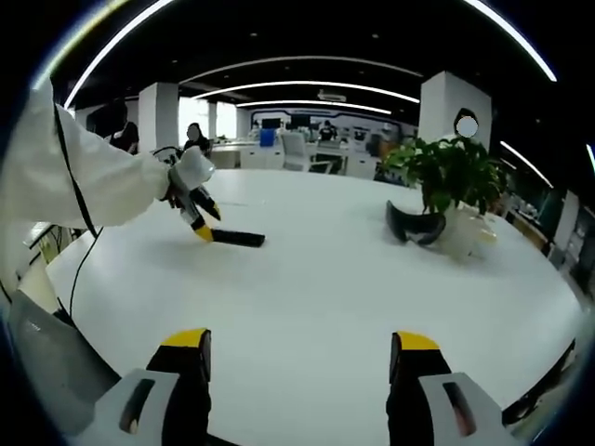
Prompt: Determine whether the spot at pixel 189,98 is positioned farther from the camera than the remote seen at 233,238. Return a boolean.
Response: True

Prompt: In three-dimensional space, how far apart are the spot at pixel 337,101 and the remote seen at 233,238? Report lengths in cm. Digits only.
Response: 539.5

Prompt: Pick the nearer of the spot at pixel 302,199 and the white pot seen at 457,241.
Response: white pot seen at 457,241

Prompt: Is the separation between the spot at pixel 350,315 and the camera under 13cm? Return a boolean.
Response: False

Prompt: How much distance separates the camera from the spot at pixel 372,166? Report lengths in cm. Digits only.
Response: 225.1

